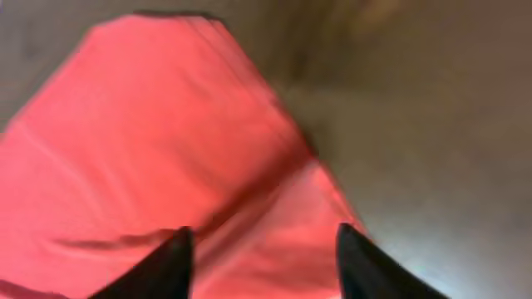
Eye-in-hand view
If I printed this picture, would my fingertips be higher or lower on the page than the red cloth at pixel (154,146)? Lower.
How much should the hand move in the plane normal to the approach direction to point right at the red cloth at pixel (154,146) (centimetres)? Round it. Left 11 cm, down 4 cm.
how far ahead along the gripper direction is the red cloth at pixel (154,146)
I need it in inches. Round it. 7 in.
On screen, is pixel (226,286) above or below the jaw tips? Below.
